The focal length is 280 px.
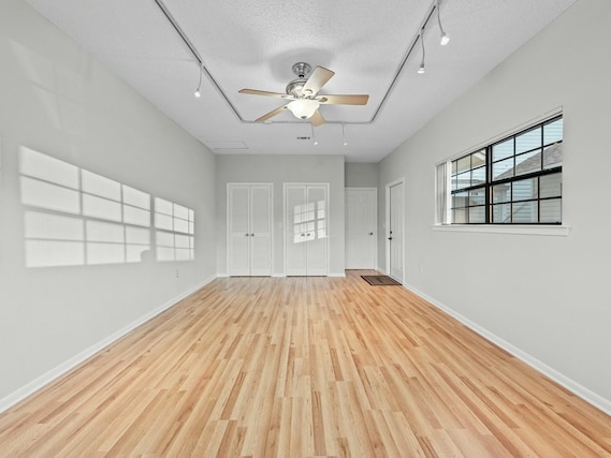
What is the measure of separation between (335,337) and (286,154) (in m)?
4.39

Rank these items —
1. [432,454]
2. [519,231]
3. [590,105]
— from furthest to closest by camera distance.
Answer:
[519,231] → [590,105] → [432,454]

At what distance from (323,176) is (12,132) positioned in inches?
198

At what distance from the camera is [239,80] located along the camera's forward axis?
301 centimetres

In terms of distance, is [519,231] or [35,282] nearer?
[35,282]

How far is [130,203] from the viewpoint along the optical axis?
3.12 meters

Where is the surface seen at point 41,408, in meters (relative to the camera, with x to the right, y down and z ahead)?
(-1.67, 1.13, 1.81)

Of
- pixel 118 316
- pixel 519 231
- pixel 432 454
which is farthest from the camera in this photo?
pixel 118 316

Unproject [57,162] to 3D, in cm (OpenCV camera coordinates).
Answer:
(-192, -52, 222)

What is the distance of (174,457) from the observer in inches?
56.1

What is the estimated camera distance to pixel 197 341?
2.83 meters

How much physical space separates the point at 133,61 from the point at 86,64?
38 cm

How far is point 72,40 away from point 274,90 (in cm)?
179

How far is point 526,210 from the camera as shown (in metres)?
2.56

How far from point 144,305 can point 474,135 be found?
4.26 metres

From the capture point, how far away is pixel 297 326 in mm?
3234

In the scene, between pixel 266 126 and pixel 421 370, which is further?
pixel 266 126

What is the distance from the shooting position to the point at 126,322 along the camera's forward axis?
3048 millimetres

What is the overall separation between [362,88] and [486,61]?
1186 mm

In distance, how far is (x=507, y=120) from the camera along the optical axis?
2638mm

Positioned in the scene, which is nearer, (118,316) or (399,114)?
(118,316)

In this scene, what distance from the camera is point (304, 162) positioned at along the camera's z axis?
629cm

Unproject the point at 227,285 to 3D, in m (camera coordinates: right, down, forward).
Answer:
(-1.49, 1.08, 5.42)
